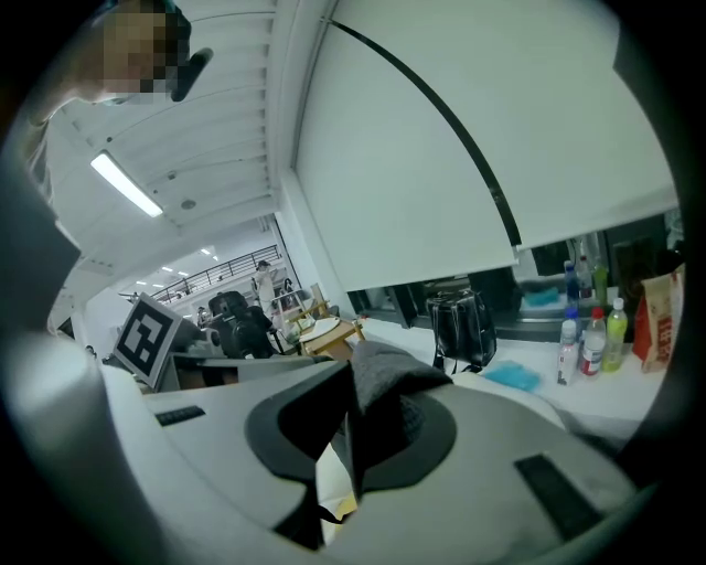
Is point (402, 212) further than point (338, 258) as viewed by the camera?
No

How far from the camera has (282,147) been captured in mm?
1521

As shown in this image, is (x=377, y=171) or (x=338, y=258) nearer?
(x=377, y=171)

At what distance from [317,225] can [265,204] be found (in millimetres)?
1569

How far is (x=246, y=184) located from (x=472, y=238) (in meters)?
2.98

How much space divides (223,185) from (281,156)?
3.554 ft

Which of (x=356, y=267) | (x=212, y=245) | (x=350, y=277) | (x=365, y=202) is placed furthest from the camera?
(x=212, y=245)

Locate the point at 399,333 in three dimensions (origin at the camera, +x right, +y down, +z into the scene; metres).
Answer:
(0.321, 0.384, 1.138)

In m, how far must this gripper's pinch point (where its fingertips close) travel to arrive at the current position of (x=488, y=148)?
0.64

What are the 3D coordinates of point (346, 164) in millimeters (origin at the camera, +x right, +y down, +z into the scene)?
(-52, -748, 958)

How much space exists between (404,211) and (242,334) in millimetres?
1560

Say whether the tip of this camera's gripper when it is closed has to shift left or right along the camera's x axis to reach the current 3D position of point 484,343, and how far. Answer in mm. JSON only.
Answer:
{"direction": "right", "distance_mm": 491}

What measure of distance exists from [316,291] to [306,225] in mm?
986

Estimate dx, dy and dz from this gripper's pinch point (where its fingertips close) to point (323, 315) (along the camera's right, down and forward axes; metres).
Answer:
(-0.248, 0.233, 1.228)

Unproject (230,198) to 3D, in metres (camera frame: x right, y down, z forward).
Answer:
(-2.052, -1.350, 2.204)

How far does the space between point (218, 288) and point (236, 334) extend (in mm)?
5892

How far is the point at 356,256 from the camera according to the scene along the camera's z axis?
4.391ft

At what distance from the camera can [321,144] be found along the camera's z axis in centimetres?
110.6

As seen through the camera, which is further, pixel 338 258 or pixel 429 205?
pixel 338 258

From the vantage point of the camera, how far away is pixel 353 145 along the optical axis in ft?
2.70

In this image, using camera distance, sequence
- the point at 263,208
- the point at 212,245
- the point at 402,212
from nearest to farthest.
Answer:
the point at 402,212 < the point at 263,208 < the point at 212,245

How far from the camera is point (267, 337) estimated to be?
54.26 inches

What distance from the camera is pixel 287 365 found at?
0.436 feet

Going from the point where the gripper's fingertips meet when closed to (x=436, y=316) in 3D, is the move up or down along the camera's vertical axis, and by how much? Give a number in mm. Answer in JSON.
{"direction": "down", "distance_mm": 98}

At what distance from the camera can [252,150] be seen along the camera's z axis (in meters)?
1.59

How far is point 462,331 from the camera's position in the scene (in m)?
0.56

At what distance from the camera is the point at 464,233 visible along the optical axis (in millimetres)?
527
